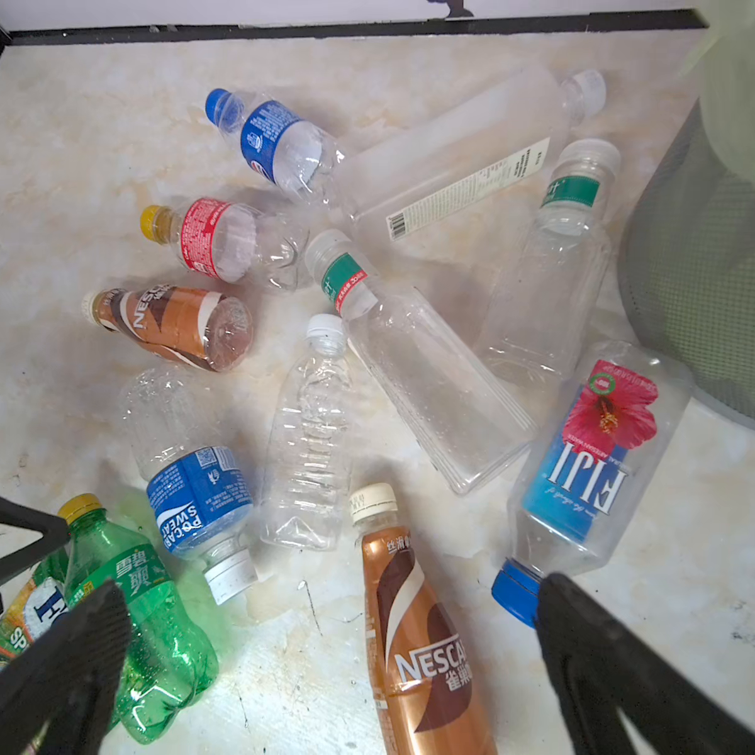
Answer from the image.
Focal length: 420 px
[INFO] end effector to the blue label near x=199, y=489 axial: 15.4 cm
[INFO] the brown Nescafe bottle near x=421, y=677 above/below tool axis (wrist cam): down: 15.6 cm
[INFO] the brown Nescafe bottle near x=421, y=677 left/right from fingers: right: 5.0 cm
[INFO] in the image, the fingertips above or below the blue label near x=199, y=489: below
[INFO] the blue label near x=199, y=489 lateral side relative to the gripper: left
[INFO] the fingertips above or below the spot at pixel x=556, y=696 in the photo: above
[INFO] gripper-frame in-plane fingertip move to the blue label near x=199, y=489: left: 8.5 cm, down: 11.2 cm
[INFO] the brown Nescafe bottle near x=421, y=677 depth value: 22.5 cm
